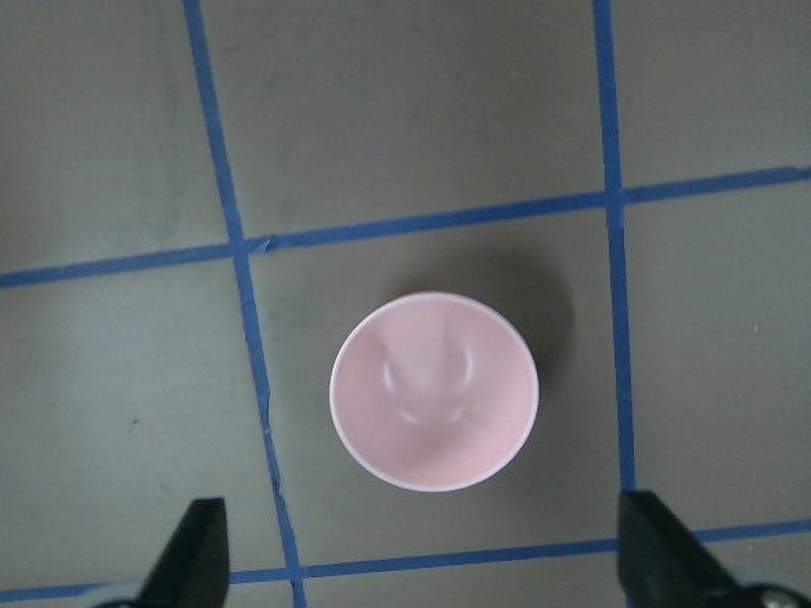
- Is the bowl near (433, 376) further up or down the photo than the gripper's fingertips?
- Up
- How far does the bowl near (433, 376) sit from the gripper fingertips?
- Approximately 10.0 in
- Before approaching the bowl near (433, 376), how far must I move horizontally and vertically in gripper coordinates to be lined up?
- Right by 1.0 in, then down by 1.2 in
